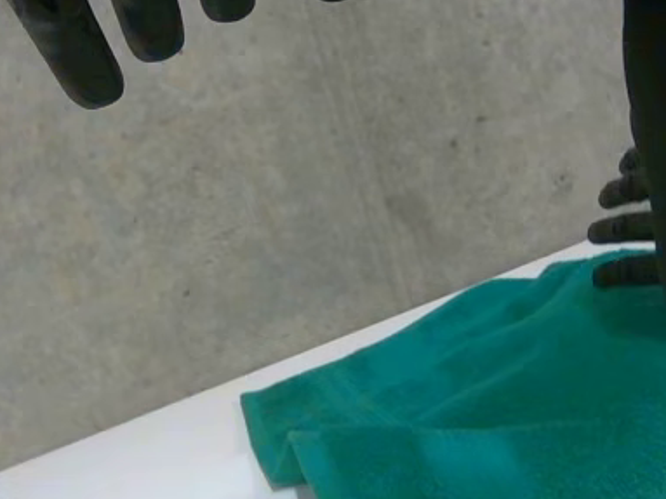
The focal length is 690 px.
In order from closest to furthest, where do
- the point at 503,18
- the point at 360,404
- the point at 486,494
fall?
the point at 486,494, the point at 360,404, the point at 503,18

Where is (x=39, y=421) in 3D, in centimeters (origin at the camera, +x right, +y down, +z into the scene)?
(-28.2, 16.5, 66.1)

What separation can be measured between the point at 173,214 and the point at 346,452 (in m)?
0.341

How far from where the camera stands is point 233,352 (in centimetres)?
69.5

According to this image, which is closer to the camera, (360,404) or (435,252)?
(360,404)

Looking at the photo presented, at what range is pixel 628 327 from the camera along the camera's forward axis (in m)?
0.422

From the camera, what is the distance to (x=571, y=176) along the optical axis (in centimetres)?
75.3

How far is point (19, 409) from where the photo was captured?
65.5 centimetres

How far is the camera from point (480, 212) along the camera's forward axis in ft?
2.410

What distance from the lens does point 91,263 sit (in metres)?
0.650

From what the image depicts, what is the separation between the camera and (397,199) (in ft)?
2.332

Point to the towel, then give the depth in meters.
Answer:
(531,426), 0.396 meters

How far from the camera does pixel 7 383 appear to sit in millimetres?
649

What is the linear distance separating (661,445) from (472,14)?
489 mm

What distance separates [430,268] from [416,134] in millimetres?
143

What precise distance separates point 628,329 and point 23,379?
53.6 cm

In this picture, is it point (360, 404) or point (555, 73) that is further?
point (555, 73)

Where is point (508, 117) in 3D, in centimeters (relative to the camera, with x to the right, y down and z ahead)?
(18.8, -14.1, 72.5)
